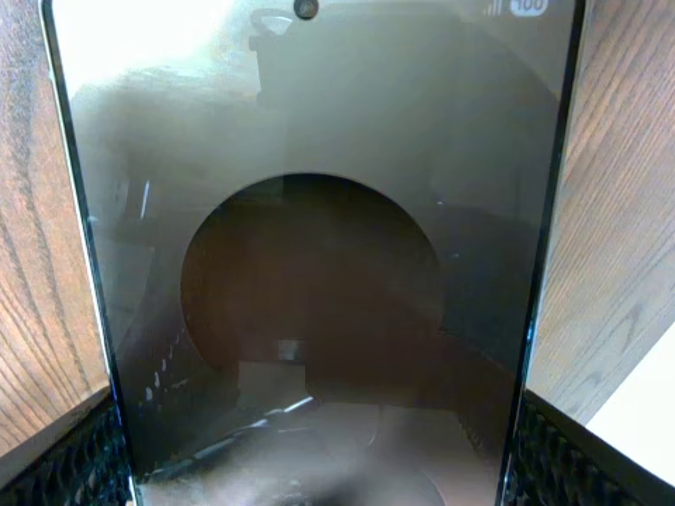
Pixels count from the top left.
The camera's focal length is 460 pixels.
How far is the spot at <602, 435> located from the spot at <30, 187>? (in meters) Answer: 0.843 meters.
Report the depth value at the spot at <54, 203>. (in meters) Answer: 0.196 meters.
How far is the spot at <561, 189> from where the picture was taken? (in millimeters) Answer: 313 millimeters.
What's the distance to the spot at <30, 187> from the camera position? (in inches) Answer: 7.4 inches.
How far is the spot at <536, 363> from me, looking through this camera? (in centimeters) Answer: 50.3 centimeters.
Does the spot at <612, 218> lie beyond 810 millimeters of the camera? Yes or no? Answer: No.
